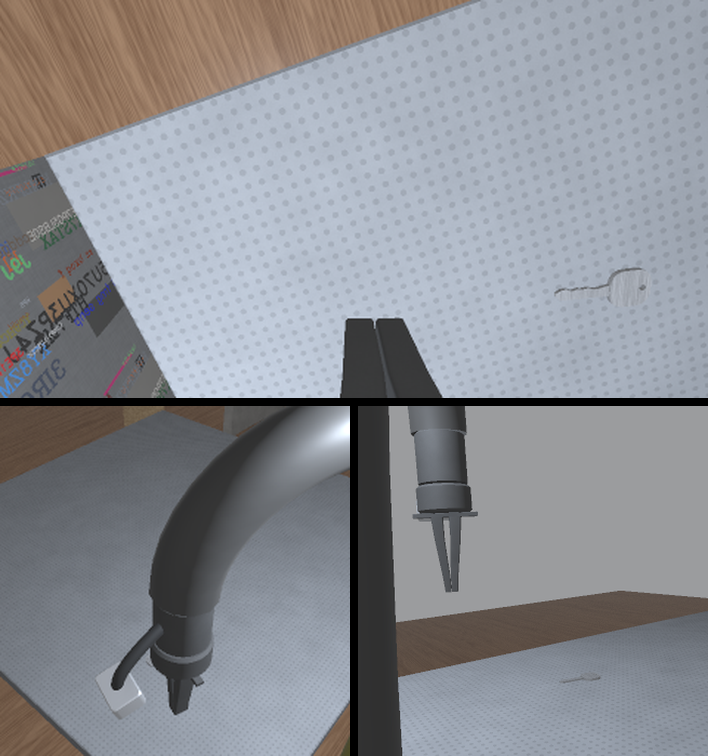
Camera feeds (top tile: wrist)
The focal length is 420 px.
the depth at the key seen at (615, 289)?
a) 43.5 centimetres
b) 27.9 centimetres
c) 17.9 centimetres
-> b
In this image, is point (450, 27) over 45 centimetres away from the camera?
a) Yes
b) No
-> b
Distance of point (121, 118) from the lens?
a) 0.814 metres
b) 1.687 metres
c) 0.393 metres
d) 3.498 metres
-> a
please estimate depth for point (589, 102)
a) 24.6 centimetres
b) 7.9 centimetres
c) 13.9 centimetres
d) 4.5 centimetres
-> a
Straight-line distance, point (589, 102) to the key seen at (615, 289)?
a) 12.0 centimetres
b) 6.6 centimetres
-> a
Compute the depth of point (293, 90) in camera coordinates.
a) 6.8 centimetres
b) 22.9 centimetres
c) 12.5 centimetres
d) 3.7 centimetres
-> b
